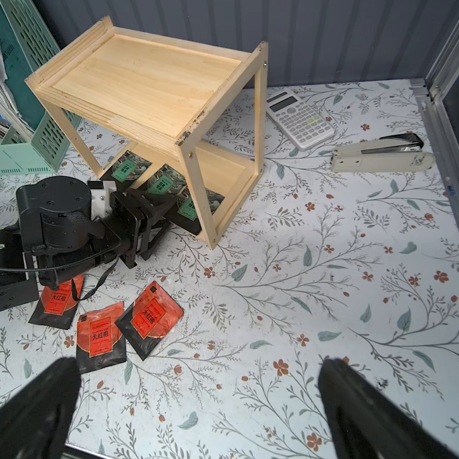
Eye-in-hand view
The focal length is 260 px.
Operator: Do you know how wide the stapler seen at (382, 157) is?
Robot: About 5.8cm
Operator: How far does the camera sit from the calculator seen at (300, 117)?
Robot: About 54.5cm
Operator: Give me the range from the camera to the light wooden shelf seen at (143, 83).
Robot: About 34.8cm
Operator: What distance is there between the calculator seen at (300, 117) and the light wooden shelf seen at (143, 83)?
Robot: About 35.0cm
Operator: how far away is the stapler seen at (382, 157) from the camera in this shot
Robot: About 45.1cm
